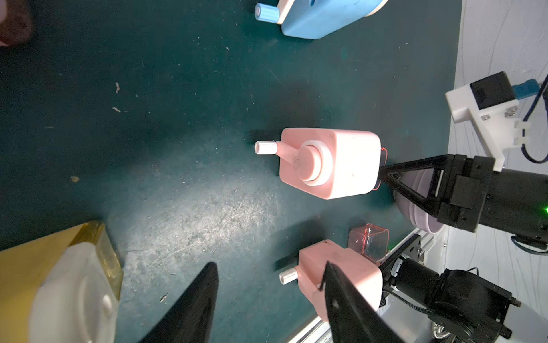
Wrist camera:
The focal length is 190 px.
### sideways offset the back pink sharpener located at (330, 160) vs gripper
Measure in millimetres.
Should be 45 millimetres right.

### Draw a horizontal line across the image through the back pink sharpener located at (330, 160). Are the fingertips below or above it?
In the image, the fingertips are below the back pink sharpener located at (330, 160).

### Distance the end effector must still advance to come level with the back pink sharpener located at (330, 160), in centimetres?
It's 7.1 centimetres.

